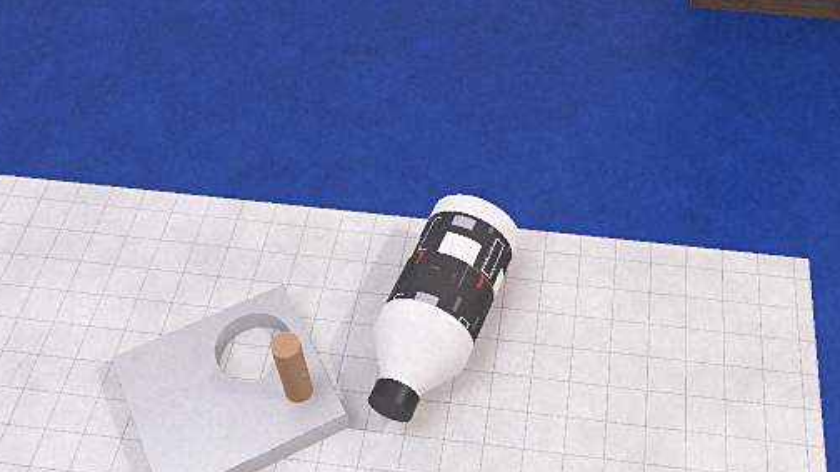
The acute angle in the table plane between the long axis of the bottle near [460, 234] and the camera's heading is 27 deg.
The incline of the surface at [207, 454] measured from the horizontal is 0 deg.
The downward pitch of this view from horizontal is 54 deg.
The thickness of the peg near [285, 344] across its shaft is 1.8cm.
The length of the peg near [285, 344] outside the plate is 5.9cm.
